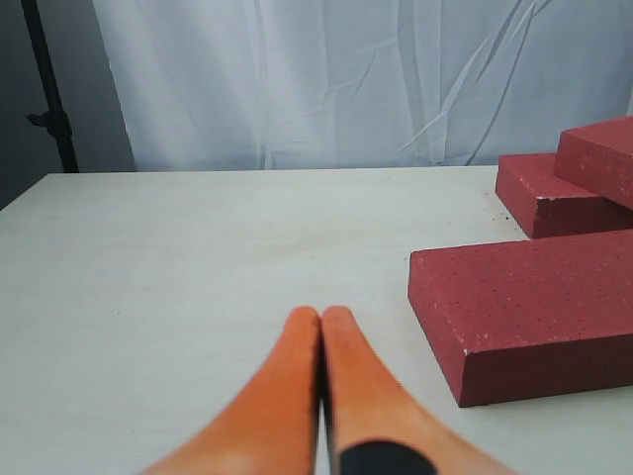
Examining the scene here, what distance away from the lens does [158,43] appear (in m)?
0.667

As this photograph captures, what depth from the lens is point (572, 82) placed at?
0.661 meters

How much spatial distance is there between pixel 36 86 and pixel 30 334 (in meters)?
0.461

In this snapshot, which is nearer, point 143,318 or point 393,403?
point 393,403

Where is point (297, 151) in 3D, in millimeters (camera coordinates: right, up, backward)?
(-27, 95, -729)

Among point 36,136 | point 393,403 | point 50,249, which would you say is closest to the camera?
point 393,403

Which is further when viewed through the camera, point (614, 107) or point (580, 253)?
point (614, 107)

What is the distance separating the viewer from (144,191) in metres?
0.649

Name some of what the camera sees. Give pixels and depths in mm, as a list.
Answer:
- black pole [48,87]: 696 mm

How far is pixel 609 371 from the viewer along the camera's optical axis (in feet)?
1.075

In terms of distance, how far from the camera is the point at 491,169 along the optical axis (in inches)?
26.51

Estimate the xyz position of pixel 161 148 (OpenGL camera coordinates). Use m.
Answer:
(-0.233, 0.101, -0.743)

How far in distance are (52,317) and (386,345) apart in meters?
0.287

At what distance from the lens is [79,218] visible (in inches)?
23.18

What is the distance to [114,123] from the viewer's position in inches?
29.19

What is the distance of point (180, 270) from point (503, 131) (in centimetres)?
48.7

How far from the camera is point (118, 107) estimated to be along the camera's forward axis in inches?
28.71

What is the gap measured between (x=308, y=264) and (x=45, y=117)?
19.09 inches
